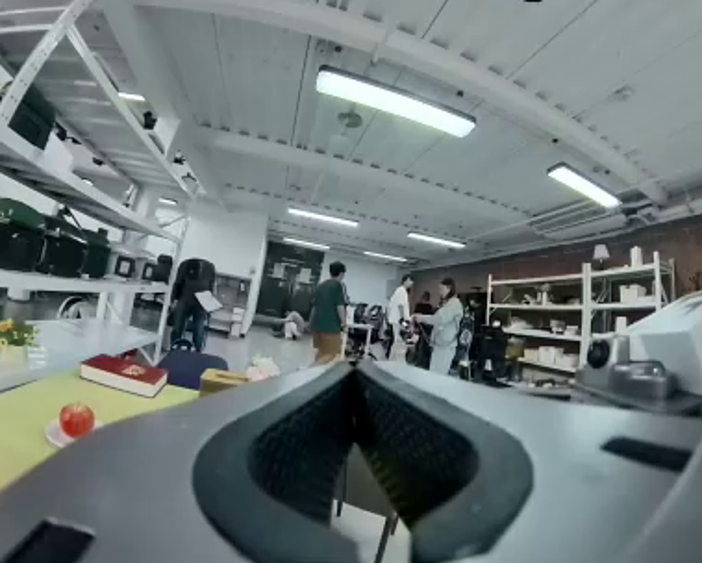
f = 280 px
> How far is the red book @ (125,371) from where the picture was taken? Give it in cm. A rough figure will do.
about 80 centimetres
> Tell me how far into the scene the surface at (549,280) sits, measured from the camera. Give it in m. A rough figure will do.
about 3.74 metres
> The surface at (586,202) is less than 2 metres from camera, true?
no
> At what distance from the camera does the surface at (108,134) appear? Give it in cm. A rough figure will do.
about 118 centimetres
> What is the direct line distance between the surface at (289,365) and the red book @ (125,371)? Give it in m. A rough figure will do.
about 3.60 metres
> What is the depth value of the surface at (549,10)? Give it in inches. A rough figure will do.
about 36 inches
